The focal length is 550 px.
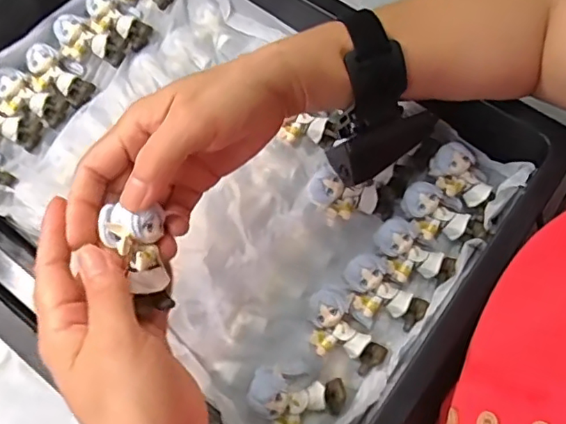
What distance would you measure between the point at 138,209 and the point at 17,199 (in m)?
0.218

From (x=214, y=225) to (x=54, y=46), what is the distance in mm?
221

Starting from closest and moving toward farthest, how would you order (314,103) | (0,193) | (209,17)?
(314,103)
(0,193)
(209,17)

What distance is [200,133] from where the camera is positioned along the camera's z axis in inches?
10.97

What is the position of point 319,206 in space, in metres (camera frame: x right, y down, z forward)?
(0.028, -0.005, 0.425)

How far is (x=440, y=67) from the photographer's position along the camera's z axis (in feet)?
1.112

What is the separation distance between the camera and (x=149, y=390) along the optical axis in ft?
0.792

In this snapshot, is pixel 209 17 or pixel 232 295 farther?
pixel 209 17

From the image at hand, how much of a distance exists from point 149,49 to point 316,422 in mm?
345

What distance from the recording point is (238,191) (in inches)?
17.20

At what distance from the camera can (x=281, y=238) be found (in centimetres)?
42.5

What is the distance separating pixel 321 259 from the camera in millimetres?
419

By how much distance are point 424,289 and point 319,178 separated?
113 millimetres

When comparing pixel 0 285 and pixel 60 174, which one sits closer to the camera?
pixel 0 285

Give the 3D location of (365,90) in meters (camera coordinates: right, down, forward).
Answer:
(0.051, -0.075, 0.333)

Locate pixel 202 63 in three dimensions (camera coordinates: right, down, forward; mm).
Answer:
(-72, -133, 492)

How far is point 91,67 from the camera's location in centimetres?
49.4

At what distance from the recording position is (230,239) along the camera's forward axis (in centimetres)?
42.8

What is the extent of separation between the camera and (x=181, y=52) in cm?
49.4

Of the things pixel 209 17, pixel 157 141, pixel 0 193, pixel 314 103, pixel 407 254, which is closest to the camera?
pixel 157 141

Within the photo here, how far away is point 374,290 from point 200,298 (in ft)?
0.419

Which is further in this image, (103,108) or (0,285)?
(103,108)
